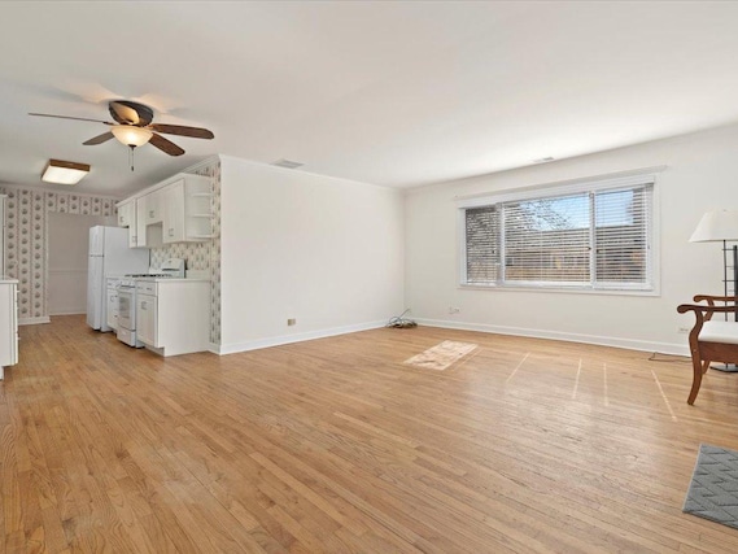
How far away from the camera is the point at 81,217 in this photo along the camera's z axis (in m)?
9.13

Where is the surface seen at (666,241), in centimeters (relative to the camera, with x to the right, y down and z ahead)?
(339, -40, 440)

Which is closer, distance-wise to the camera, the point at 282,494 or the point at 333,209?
the point at 282,494

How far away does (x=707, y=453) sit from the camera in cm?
208

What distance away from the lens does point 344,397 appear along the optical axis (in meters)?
3.09

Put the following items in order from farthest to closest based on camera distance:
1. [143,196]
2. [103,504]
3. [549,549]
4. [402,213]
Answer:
1. [402,213]
2. [143,196]
3. [103,504]
4. [549,549]

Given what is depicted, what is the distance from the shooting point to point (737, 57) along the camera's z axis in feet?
8.61

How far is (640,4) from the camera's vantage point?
209 cm

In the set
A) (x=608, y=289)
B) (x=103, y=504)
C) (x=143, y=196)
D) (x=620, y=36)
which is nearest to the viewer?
(x=103, y=504)

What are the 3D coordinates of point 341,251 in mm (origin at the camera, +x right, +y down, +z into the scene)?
(-432, -411, 6127)

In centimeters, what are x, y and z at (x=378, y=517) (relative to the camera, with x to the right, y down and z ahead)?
(4, 99, 160)

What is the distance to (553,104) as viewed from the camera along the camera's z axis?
3346 millimetres

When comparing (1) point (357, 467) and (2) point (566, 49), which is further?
(2) point (566, 49)

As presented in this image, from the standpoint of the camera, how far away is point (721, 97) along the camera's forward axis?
10.8 ft

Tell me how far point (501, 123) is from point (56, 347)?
617 cm

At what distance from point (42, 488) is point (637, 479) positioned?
283 centimetres

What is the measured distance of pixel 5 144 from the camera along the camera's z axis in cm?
439

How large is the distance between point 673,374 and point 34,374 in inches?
244

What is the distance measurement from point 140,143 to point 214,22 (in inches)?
65.0

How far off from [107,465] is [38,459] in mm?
421

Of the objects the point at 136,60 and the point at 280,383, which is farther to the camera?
the point at 280,383

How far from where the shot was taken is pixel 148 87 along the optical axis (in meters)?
2.96

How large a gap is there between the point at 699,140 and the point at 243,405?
5273 millimetres
